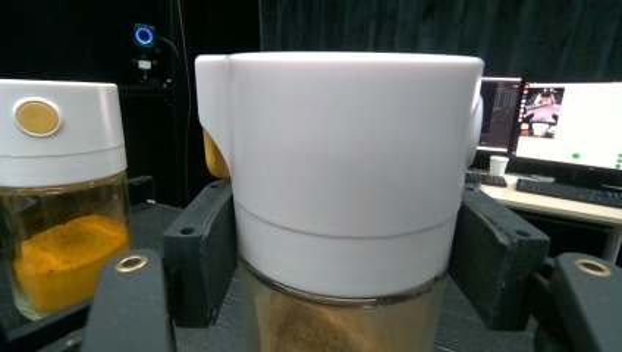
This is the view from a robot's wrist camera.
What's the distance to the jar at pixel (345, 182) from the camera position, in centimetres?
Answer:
6.0
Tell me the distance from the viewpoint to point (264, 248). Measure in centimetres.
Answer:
7.1
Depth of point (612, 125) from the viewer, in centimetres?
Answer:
122.0
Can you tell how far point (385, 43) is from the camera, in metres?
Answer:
1.779
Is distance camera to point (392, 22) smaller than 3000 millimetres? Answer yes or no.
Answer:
Yes
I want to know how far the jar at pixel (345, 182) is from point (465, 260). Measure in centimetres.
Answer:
4.4
